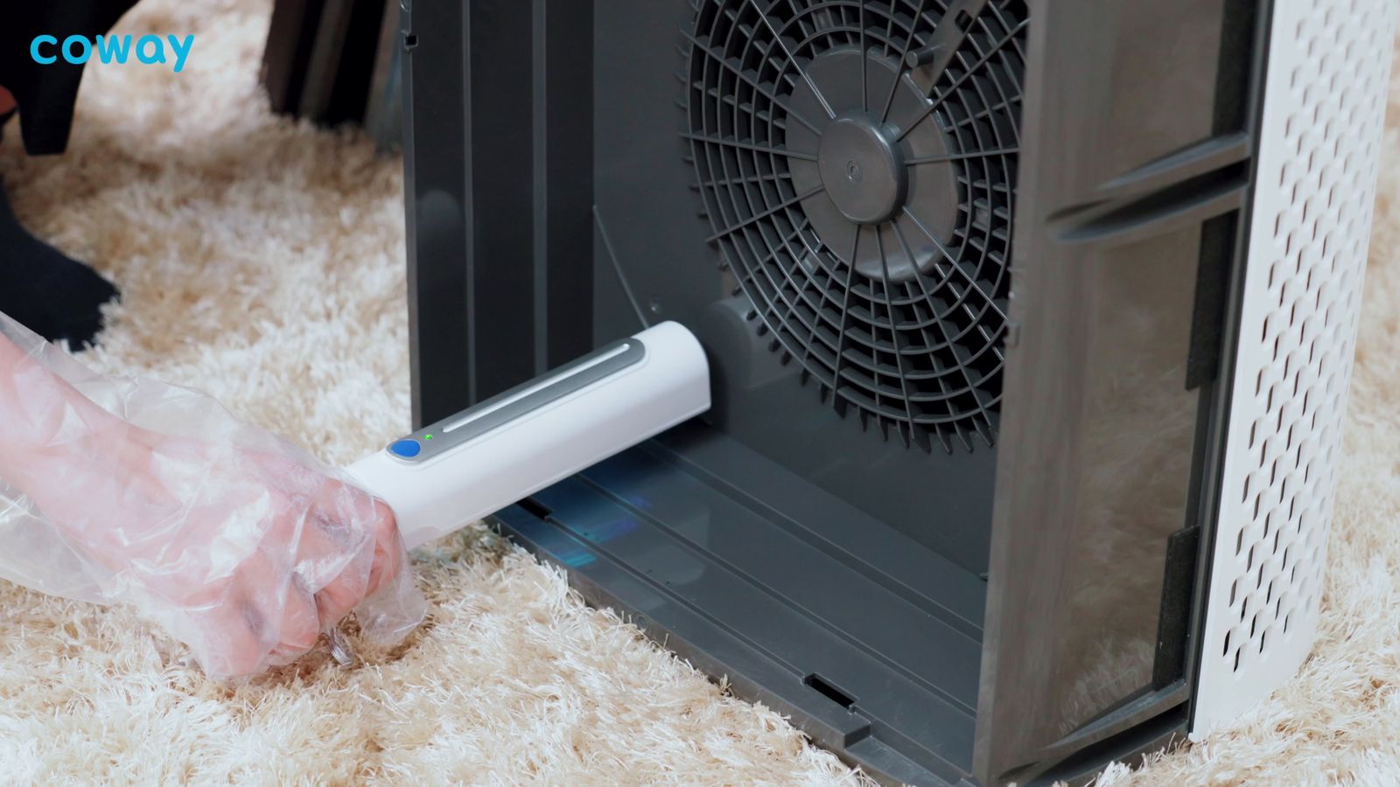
A grasp on the white handheld cleaner requires a jaw opening of about 4.9 cm.
The distance separating the white handheld cleaner near (539, 432) and the silver strip on device near (520, 402) is roughly 2.0 cm.
